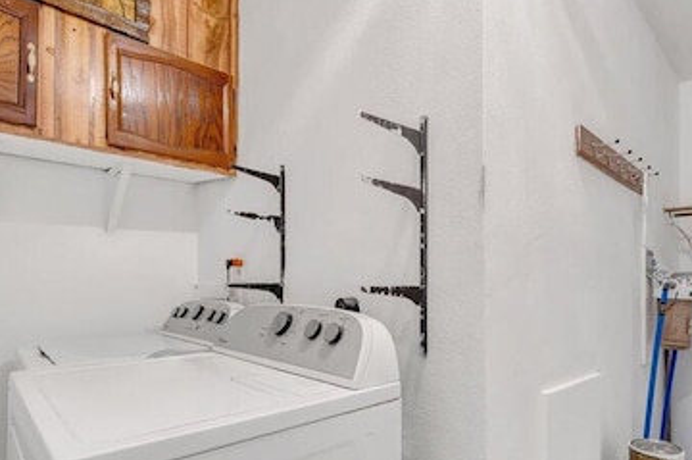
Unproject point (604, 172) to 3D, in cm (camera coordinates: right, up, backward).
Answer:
(107, 23, -179)

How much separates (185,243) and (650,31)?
2742 mm

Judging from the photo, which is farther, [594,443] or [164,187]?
[164,187]

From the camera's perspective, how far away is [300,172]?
174 cm

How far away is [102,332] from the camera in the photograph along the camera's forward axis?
6.70 ft

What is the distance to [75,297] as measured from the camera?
6.56ft

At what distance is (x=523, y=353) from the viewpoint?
3.94 ft

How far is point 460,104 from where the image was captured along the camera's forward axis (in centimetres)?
121

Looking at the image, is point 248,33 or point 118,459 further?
point 248,33

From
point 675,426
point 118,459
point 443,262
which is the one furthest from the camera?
point 675,426

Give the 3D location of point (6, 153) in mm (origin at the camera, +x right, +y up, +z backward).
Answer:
(-1271, 269, -1890)

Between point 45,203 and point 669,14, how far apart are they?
3091mm

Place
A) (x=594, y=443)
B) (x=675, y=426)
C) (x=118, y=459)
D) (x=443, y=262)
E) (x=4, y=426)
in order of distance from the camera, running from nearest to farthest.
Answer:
(x=118, y=459), (x=443, y=262), (x=594, y=443), (x=4, y=426), (x=675, y=426)

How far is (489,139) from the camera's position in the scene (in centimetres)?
116

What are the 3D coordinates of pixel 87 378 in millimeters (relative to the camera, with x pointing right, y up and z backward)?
(-599, -358, -1085)

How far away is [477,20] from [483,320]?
76cm

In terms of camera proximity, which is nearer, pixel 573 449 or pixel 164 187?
pixel 573 449

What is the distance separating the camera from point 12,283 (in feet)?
6.12

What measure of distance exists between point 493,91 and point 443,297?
55 centimetres

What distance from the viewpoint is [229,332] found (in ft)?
4.74

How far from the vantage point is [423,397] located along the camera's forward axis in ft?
3.92

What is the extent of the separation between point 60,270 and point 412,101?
1.61 meters

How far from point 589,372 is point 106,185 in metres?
2.17
